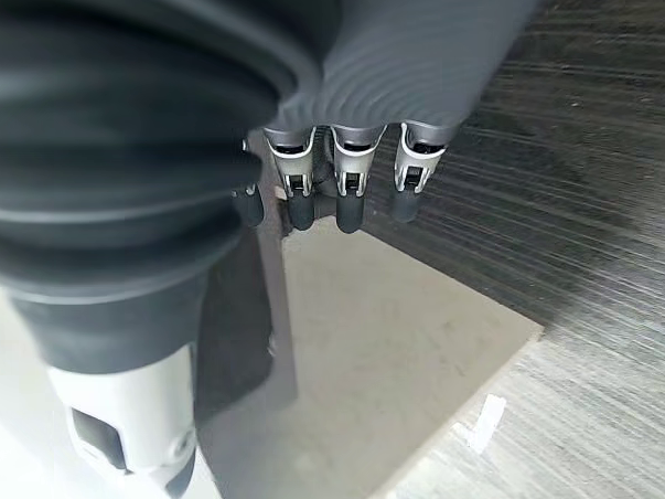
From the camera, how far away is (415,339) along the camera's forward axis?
2.373ft

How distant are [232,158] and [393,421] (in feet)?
2.006

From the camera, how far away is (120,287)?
0.047 metres

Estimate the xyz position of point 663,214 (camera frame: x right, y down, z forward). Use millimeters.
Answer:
(531, -55, 580)

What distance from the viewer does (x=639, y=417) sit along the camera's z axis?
27.85 inches

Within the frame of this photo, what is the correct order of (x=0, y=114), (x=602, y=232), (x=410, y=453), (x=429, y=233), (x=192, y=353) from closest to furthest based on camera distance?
(x=0, y=114), (x=192, y=353), (x=410, y=453), (x=602, y=232), (x=429, y=233)

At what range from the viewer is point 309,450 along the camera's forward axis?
20.53 inches

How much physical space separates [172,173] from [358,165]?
101 mm

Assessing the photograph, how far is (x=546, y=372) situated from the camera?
84.3cm

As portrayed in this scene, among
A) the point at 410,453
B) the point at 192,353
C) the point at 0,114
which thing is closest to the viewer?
the point at 0,114

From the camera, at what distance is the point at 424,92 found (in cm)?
7.6

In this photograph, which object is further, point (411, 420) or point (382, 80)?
point (411, 420)

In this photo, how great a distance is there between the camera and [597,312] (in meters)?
0.709

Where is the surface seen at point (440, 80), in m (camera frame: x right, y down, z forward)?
(0.022, -0.034, 0.074)

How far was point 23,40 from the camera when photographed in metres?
0.037

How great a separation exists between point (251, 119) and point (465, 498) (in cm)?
162.4

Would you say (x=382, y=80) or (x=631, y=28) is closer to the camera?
(x=382, y=80)

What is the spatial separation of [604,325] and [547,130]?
39.6cm

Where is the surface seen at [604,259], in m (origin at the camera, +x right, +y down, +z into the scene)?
(0.506, 0.021, 0.668)

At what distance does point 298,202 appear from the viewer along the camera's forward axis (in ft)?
0.476

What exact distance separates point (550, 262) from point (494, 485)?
840mm

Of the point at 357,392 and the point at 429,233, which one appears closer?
the point at 357,392

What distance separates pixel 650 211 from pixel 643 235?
43 millimetres
